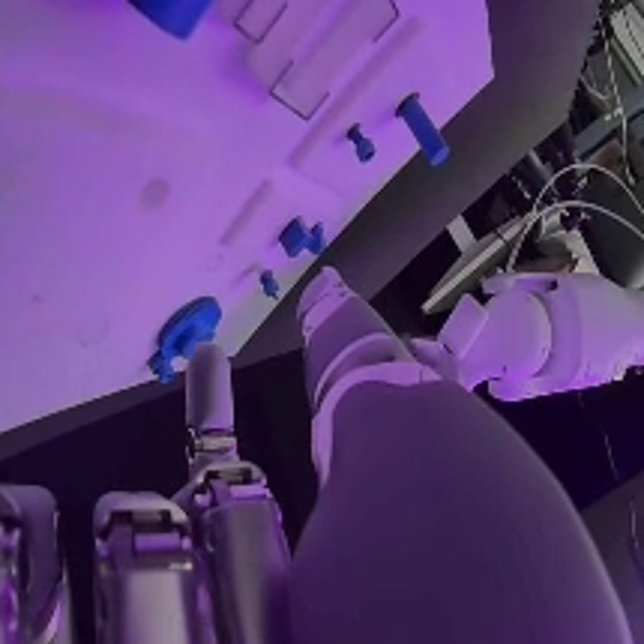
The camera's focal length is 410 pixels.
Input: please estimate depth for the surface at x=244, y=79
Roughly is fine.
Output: It's about 184 mm away.
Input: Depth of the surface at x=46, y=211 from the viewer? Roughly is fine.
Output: Looks like 154 mm.
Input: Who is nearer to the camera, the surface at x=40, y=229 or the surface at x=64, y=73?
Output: Should be the surface at x=64, y=73.
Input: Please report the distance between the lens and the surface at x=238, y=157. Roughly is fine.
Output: Estimated at 226 mm.
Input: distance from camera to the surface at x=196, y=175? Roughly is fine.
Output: It's 212 mm away.
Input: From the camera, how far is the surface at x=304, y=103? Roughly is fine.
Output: The surface at x=304, y=103 sits about 197 mm away.
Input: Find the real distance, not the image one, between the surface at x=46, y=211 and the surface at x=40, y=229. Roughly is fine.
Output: They're about 9 mm apart.
